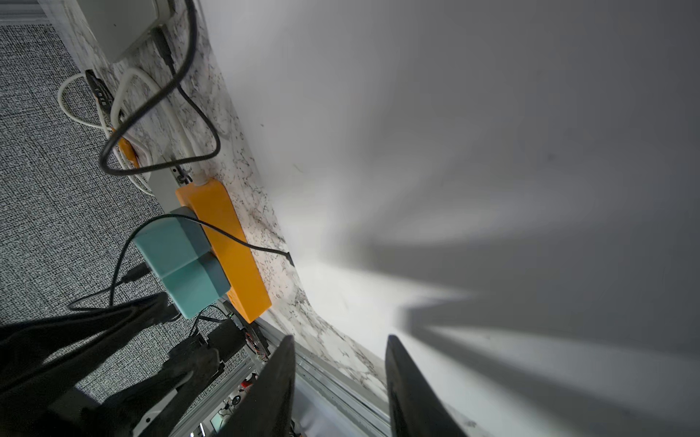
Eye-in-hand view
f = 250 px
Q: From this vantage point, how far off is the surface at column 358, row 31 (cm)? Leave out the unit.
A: 6.0
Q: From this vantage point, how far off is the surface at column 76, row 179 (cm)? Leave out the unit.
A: 59.3
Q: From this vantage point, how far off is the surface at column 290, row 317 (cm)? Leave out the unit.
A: 26.2
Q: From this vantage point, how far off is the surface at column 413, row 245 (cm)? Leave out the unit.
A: 8.1
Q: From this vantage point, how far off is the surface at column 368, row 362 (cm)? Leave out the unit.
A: 17.8
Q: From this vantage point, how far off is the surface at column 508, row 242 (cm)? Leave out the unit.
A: 6.0
